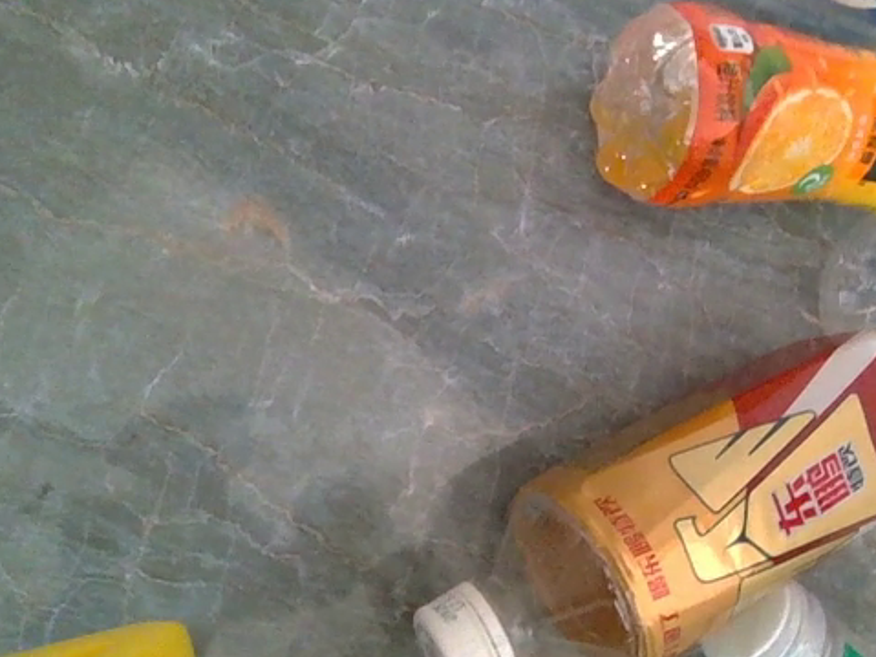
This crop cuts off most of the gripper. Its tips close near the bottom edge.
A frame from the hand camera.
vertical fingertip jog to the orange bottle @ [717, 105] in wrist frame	up 0.05 m
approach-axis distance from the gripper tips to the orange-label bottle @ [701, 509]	0.09 m
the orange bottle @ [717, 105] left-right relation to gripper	right
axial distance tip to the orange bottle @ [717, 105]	0.16 m
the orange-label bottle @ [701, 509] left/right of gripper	right
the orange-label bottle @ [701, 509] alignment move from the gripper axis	right 0.04 m / down 0.05 m
